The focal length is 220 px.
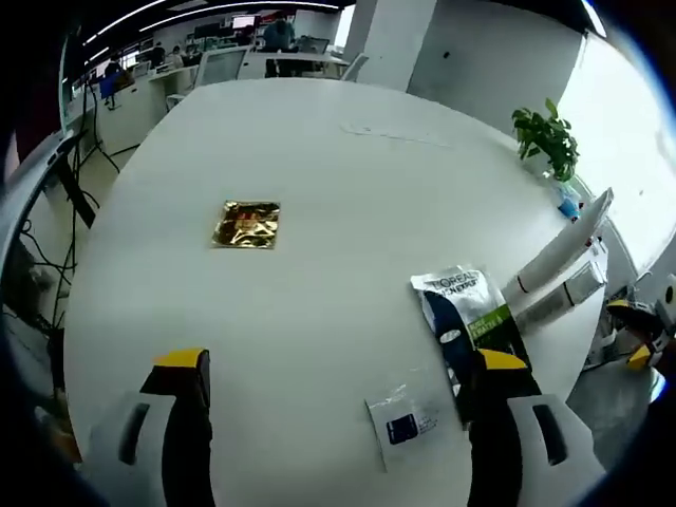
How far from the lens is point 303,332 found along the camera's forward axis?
6.32 inches

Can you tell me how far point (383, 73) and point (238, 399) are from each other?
3179 mm

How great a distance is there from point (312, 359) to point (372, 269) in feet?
0.321

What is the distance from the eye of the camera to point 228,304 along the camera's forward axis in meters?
0.160

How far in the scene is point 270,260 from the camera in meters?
0.192

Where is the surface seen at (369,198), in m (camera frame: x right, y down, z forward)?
(0.033, -0.068, 0.268)

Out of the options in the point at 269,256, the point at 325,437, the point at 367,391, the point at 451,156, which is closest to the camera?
the point at 325,437

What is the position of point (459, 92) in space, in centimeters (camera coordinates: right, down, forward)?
(156.0, -213.1, 208.0)

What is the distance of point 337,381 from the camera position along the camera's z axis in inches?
5.61

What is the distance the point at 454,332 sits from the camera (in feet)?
0.581

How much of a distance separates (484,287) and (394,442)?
7.21 inches

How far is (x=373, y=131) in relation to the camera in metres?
0.407

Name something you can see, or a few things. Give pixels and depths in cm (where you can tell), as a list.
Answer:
- silver packet (407, 423): 12.8 cm
- potted plant (546, 132)
- gold packet (248, 224): 21.0 cm
- sachet (468, 323): 18.3 cm
- white tube (557, 248)

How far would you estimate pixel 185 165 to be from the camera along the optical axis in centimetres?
25.2

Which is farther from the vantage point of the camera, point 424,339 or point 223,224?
point 223,224

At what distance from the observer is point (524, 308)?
19.4cm

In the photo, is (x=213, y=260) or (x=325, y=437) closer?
(x=325, y=437)

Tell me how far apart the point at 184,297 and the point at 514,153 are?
126.1cm
